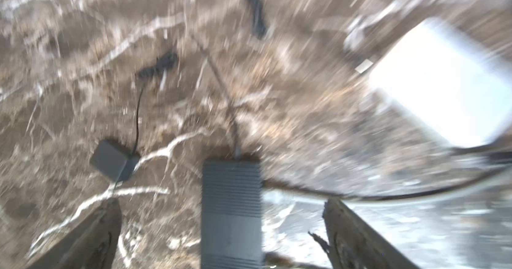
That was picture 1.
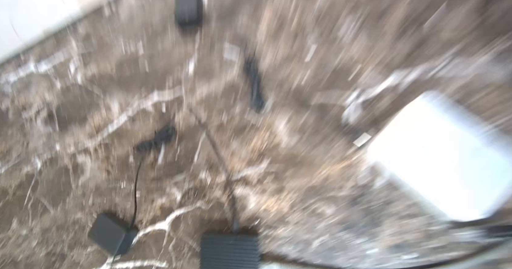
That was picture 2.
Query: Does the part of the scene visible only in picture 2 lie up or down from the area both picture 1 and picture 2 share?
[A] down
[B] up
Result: [B]
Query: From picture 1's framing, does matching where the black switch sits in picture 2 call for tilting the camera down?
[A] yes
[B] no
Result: [B]
